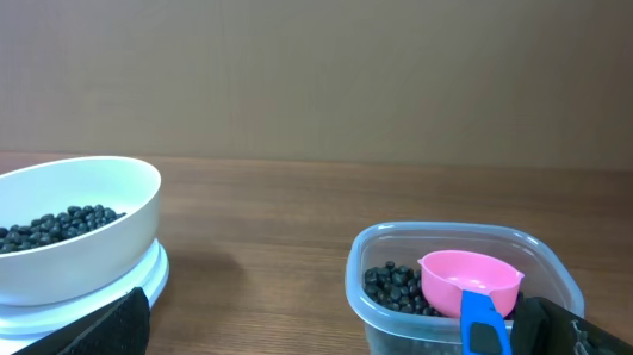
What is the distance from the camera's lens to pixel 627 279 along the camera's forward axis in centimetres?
36.5

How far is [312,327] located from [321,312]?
1.7cm

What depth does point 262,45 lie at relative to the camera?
57.2 cm

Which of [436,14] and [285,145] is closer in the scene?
[436,14]

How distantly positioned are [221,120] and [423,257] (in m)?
0.432

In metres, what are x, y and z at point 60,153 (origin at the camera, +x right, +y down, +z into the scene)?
(-0.441, -0.043, 0.686)

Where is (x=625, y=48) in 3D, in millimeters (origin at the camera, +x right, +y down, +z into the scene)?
(427, -179, 505)

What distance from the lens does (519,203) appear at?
50.3 centimetres

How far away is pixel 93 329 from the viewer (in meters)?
0.077

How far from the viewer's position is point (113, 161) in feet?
1.311

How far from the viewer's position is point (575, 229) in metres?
0.445

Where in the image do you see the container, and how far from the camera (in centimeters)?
(376, 316), 24.3 centimeters

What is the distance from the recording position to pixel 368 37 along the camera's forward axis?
0.546m

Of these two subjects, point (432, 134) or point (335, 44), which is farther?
point (432, 134)

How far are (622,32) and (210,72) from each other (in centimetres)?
59.0

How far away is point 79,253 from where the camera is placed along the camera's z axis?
0.279 metres

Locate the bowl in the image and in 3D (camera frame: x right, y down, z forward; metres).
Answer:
[91, 256], at (-0.162, 0.057, 0.287)

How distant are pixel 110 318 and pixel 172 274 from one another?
1.099 ft
